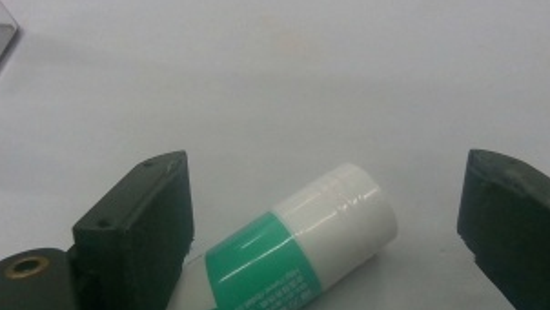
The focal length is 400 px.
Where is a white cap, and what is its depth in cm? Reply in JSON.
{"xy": [337, 216], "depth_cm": 10.0}
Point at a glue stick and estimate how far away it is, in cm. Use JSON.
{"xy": [288, 256], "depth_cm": 9.6}
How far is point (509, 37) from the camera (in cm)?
16.3
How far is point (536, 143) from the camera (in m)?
0.137
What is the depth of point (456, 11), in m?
0.171
